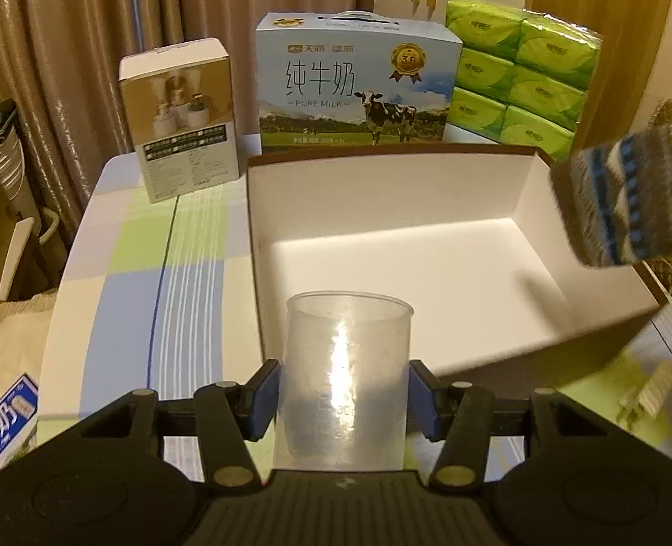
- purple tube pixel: no purple tube visible
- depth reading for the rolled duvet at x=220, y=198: no rolled duvet in view
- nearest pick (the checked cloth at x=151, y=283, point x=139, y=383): point x=139, y=383
